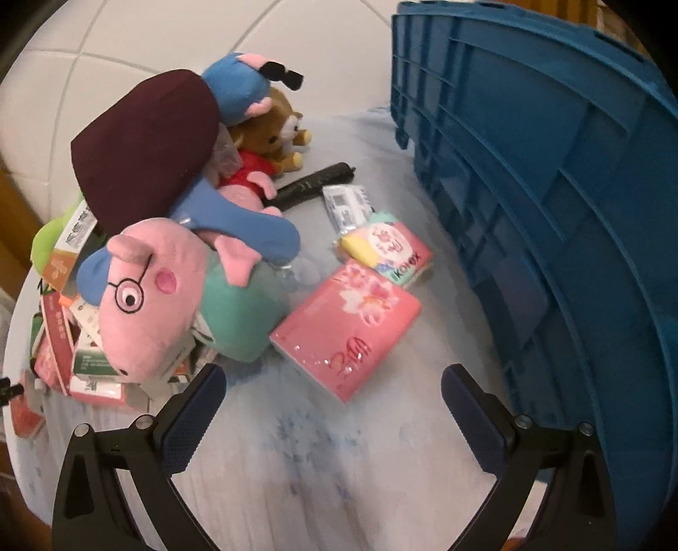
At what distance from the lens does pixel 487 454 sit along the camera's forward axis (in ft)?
0.204

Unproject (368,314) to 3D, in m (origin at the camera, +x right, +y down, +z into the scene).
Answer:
(0.030, 0.022, 0.223)

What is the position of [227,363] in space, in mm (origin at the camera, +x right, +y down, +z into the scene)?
(-114, 80, 256)

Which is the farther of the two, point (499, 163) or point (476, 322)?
point (476, 322)

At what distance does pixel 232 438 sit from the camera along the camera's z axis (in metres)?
0.213

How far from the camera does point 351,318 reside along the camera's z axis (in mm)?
221

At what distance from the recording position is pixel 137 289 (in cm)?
14.0

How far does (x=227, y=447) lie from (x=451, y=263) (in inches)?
13.26

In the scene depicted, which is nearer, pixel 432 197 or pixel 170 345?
pixel 170 345

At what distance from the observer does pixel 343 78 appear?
0.502 meters

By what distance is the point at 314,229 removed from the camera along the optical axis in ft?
1.161

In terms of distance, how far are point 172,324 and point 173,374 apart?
74 mm

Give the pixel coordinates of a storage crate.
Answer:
[551, 178]

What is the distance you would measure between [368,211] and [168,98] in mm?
291

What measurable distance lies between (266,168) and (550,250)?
1.211 ft

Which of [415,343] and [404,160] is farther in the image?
[404,160]

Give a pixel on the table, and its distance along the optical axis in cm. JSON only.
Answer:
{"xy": [339, 466], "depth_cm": 19.9}

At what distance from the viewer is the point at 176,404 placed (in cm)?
7.4

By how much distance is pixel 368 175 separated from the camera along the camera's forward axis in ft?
1.369
